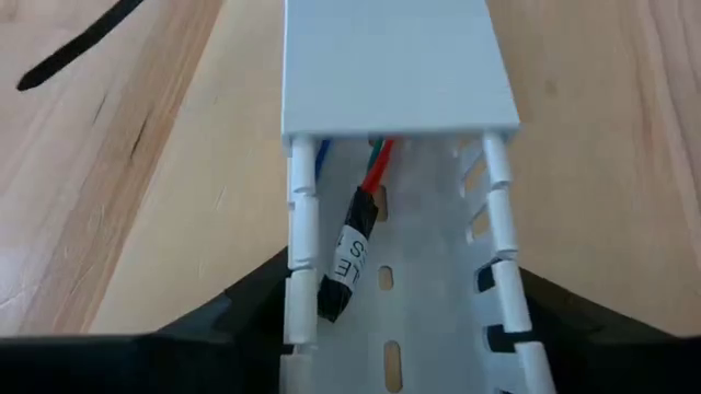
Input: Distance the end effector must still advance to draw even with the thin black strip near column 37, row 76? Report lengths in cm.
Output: 6.9 cm
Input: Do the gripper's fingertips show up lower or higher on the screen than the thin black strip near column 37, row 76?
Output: Lower
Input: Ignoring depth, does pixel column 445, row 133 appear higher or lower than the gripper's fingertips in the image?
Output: Higher
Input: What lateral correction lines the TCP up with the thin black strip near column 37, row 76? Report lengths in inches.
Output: Left: 6.0 in
